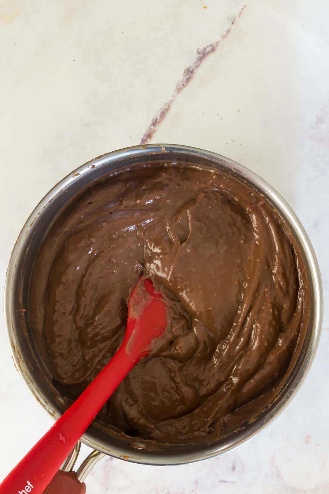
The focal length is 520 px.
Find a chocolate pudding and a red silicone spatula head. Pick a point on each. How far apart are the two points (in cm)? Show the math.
Chocolate pudding: at (197, 286), depth ≈ 34.9 cm
Red silicone spatula head: at (144, 319), depth ≈ 34.5 cm
Difference in the image plane ≈ 4.1 cm
Depth difference = 34.9 - 34.5 = 0.4 cm
Distance = √(difference in the image plane² + depth difference²) = √(4.1² + 0.4²) = 4.1 cm
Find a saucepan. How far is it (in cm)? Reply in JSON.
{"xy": [22, 305], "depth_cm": 33.7}
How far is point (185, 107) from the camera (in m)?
0.39
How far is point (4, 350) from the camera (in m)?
0.40
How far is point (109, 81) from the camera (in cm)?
39.2
